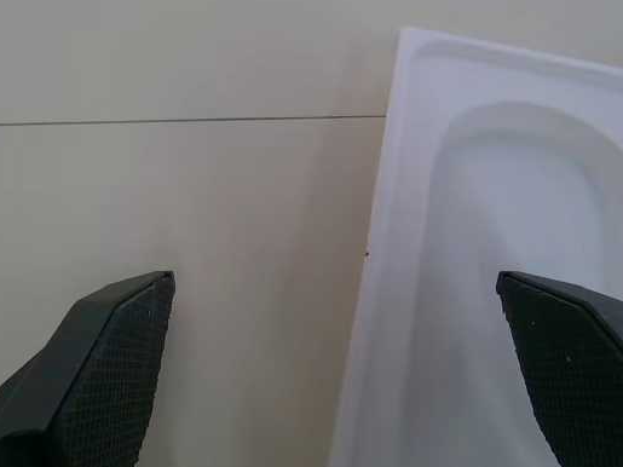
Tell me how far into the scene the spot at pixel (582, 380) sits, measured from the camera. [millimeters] 72 millimeters
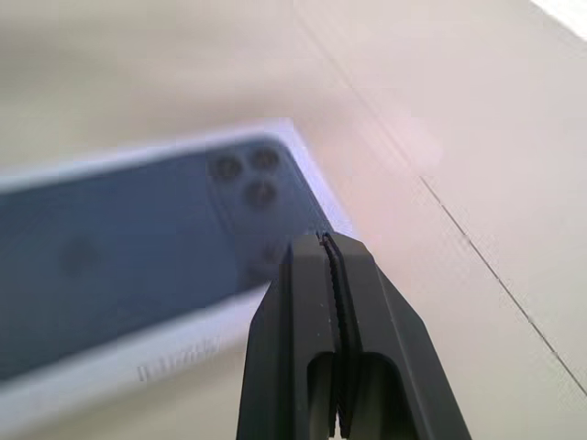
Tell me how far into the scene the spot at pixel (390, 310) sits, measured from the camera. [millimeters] 66 millimeters
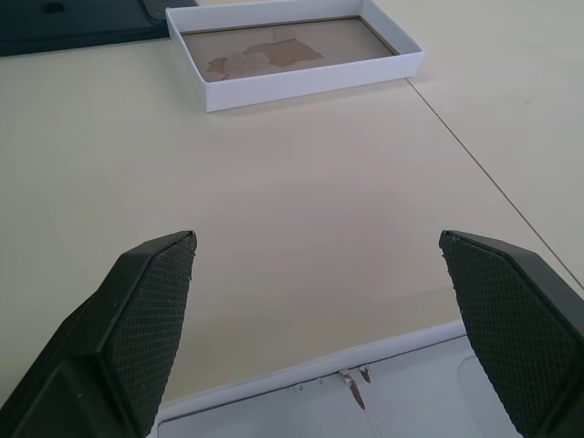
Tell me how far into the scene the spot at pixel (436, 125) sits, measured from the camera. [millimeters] 251 millimeters
